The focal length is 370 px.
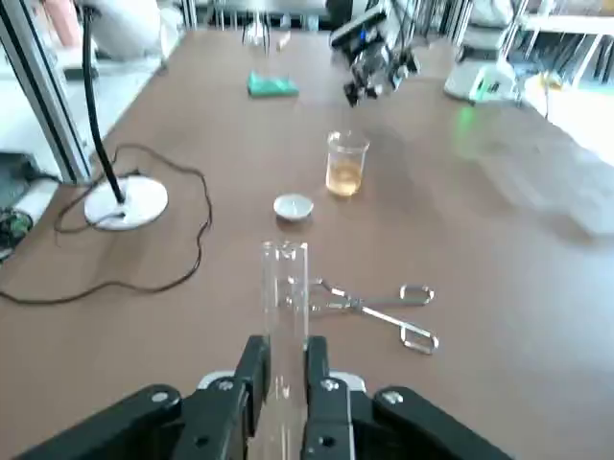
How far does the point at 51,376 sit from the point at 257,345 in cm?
41.5

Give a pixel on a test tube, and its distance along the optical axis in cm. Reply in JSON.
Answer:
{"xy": [285, 288], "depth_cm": 13.9}

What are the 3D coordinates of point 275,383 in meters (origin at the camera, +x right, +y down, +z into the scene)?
(-0.012, 0.056, 0.141)

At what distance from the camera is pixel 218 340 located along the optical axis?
47.1 cm

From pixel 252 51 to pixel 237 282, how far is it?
1162 millimetres

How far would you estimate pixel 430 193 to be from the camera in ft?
2.466

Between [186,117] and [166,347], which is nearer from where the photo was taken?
[166,347]

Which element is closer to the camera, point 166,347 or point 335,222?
point 166,347

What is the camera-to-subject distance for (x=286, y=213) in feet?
2.097

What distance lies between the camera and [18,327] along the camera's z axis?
1.542 ft

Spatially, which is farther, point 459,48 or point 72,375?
point 459,48

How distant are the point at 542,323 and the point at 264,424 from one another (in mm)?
512

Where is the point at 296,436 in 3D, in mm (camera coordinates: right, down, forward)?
(-5, 78, 144)

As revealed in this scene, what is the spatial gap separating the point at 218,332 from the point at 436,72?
125.2cm

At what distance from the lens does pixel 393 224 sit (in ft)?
2.190

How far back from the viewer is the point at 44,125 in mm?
634

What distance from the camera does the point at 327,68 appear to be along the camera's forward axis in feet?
4.266

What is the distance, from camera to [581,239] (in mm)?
665
